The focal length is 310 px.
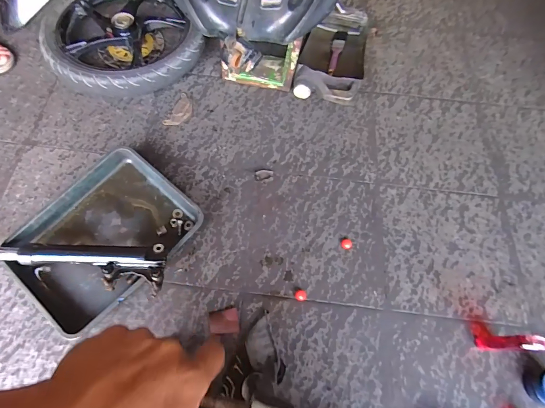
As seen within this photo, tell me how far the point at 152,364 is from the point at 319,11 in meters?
0.677

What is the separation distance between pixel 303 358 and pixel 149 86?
2.367 feet

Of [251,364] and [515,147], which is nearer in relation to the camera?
[251,364]

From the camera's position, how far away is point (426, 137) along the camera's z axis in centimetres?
86.9

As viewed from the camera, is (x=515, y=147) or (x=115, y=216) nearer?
(x=115, y=216)

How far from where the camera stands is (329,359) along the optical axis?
0.622 m

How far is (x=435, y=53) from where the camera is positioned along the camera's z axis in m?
1.003

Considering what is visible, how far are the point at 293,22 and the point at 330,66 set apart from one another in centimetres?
29.7

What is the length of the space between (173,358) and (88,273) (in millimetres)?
521

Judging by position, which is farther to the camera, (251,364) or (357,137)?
(357,137)

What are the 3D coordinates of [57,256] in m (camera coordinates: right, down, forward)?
(-0.418, 0.103, 0.566)

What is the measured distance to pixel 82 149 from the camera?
742 mm

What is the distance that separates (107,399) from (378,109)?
0.894 m

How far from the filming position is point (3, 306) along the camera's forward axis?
58.3 centimetres

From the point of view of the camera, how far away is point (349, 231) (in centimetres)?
73.2

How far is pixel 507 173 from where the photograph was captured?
83.8 centimetres

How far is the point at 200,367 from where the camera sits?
21.6 cm

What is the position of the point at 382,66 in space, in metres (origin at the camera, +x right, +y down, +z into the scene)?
(0.316, -0.404, 0.957)

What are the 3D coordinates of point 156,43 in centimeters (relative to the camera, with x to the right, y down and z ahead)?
(-34.7, -47.6, 89.3)

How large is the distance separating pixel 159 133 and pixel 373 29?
2.432 ft

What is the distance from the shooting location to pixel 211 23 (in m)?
0.654

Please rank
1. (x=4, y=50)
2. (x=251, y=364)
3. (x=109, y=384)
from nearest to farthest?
(x=109, y=384), (x=251, y=364), (x=4, y=50)

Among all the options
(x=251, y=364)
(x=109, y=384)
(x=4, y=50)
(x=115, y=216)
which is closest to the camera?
(x=109, y=384)
